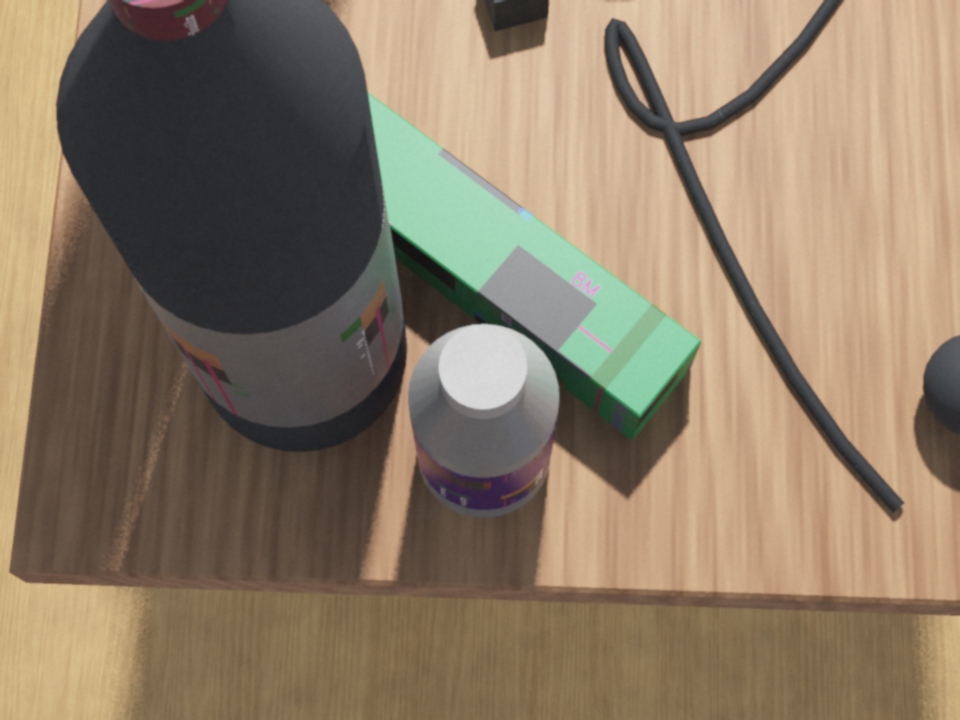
1. what depth is the bottle at pixel (483, 419) at
Report lengths in cm. Roughly is fine. Number only.
56
2. does the box at pixel (527, 279) exceed 40cm in distance from the camera
yes
3. Compute the depth of point (495, 603) in camera coordinates. Report lengths in cm. Roughly is fine. Number only.
155
